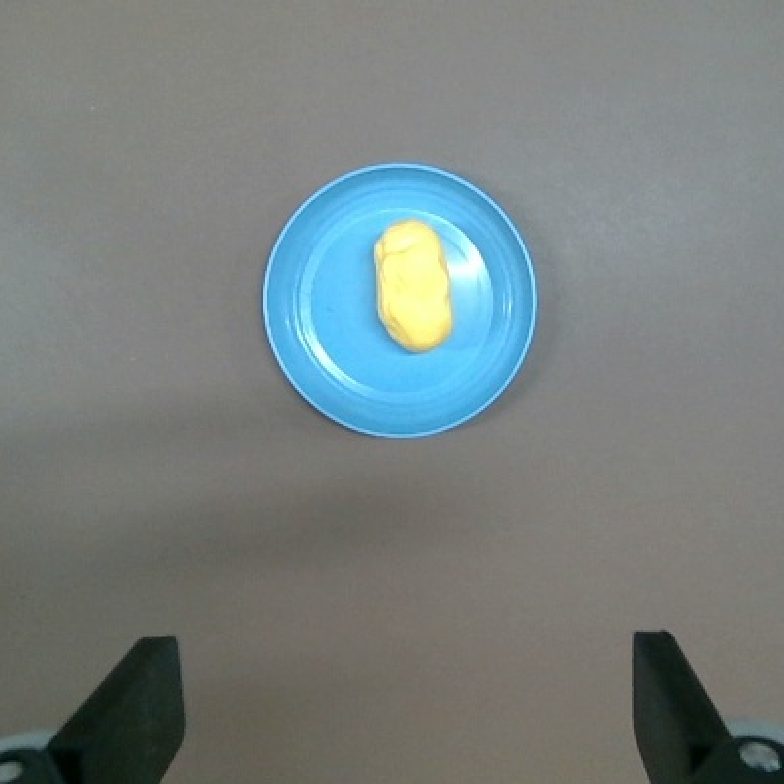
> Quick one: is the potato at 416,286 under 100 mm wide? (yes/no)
yes
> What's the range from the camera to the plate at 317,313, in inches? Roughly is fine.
~22 in
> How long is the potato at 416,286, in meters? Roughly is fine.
~0.09 m
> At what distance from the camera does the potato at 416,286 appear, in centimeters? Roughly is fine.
~52 cm
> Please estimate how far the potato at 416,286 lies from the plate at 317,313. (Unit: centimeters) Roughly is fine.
~9 cm
